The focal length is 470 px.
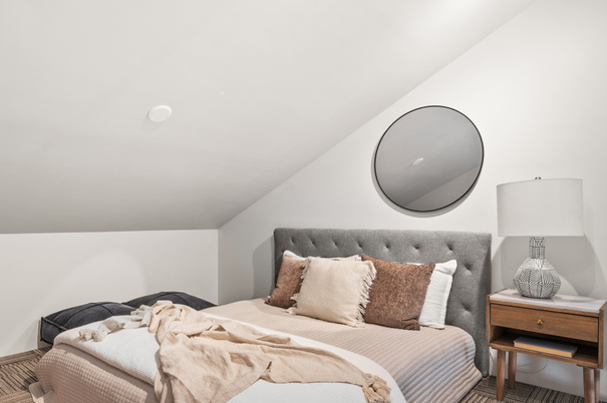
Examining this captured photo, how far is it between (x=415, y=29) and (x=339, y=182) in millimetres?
1374

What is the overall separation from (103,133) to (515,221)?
232 cm

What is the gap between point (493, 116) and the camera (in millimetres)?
3331

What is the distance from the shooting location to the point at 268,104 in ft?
9.86

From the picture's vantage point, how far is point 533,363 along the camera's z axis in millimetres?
3141

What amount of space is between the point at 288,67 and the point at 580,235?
5.88ft

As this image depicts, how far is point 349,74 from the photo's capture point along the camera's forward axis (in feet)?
10.1

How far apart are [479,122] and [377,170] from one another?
2.43 feet

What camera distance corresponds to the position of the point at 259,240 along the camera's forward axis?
446cm

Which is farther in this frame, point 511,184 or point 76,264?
point 76,264

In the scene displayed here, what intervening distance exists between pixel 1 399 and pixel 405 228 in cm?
289

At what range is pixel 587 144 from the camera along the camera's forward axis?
10.0 ft

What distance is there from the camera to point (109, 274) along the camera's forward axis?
3851 mm

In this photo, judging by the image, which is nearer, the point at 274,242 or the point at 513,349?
the point at 513,349

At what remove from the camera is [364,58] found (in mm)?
2989

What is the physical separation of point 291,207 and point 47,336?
89.2 inches

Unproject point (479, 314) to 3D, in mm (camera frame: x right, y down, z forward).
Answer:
(1081, 722, 3202)

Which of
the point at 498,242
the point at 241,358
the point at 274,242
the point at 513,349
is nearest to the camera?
the point at 241,358

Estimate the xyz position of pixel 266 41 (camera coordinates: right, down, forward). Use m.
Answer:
(-0.21, -0.83, 2.48)

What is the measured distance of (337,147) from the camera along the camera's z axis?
3.95m

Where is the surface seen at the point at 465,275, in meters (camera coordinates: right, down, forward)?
(1.01, 0.48, 3.26)

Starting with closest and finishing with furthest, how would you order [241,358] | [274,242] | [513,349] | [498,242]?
1. [241,358]
2. [513,349]
3. [498,242]
4. [274,242]

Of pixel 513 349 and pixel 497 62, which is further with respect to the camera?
pixel 497 62
